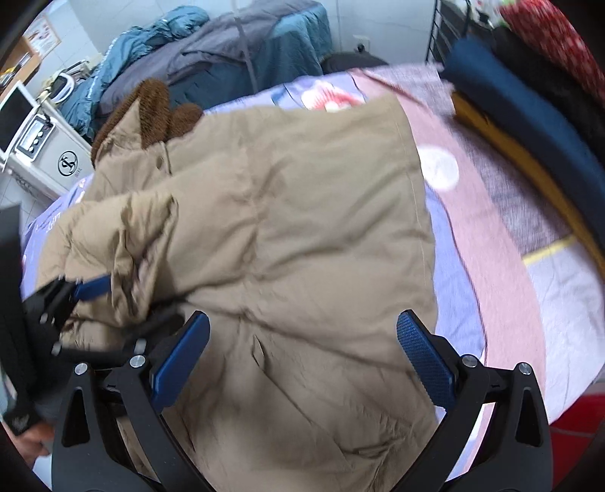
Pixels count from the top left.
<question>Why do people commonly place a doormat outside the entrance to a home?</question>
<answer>A doormat allows people to wipe dirt and moisture from their shoes before they enter.</answer>
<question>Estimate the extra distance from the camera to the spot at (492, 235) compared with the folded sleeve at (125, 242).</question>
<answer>about 6.0 cm</answer>
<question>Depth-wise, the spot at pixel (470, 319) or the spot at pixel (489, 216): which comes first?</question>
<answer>the spot at pixel (470, 319)</answer>
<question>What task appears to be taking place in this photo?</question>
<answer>A padded jacket appears to be being folded on a bed.</answer>
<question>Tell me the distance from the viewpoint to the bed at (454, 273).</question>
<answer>about 22.3 cm</answer>
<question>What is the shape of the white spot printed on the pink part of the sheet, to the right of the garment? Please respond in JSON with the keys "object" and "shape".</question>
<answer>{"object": "white spot on the sheet", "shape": "round"}</answer>
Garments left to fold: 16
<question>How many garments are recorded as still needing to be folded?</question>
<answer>There are 16 garments left to fold.</answer>
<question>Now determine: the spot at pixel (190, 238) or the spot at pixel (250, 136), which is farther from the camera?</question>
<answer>the spot at pixel (250, 136)</answer>
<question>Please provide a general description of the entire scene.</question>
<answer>A padded garment is spread over a patterned, multicoloured sheet, with dark gripper fingers bearing blue pads reaching in from the lower edge. A stack of folded fabrics stands at the upper right. In the background there are more rumpled textiles and a pale piece of equipment with a screen.</answer>
